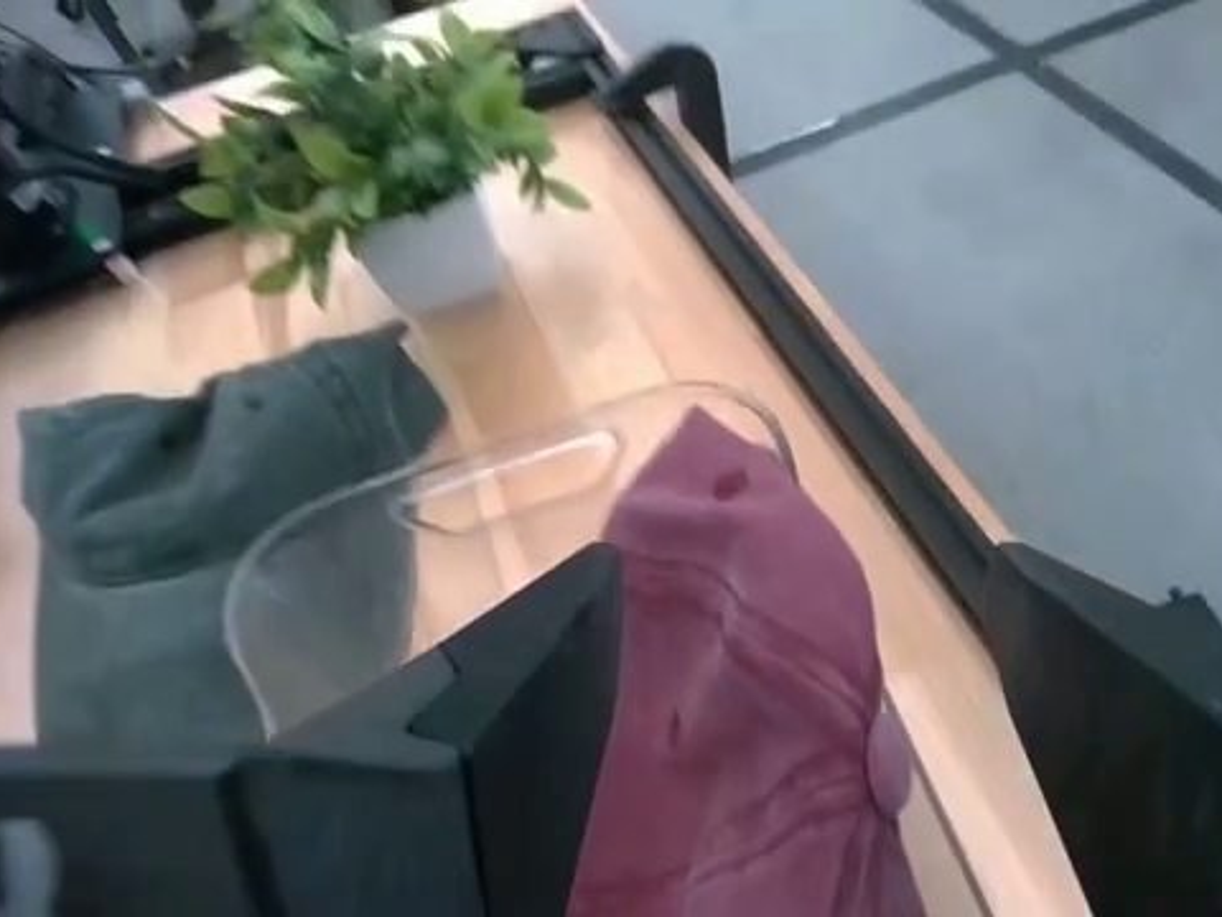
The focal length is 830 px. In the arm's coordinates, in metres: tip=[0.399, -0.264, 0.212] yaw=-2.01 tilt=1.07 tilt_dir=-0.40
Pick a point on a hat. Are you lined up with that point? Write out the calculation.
Hat: pixel (731, 638)
Spot straight below the gripper: (797, 764)
Offset right in the image ≈ -0.012 m
Offset up in the image ≈ 0.024 m
Image right, in the arm's axes = (cos(yaw), sin(yaw)) = (cos(-2.01), sin(-2.01)) = (-0.425, -0.905)
Image up, in the arm's axes = (-sin(yaw), cos(yaw)) = (0.905, -0.425)
Move = offset right · image right + offset up · image up = -0.012 · (-0.425, -0.905) + 0.024 · (0.905, -0.425) = (0.027, 0.001) m
New position = tip + move = (0.399, -0.264) + (0.027, 0.001) = (0.426, -0.263) m
Length of the move = √(0.027² + 0.001²) = 0.027 m
Lined up (within 0.02 m)? 0.027 ≥ 0.02, so no
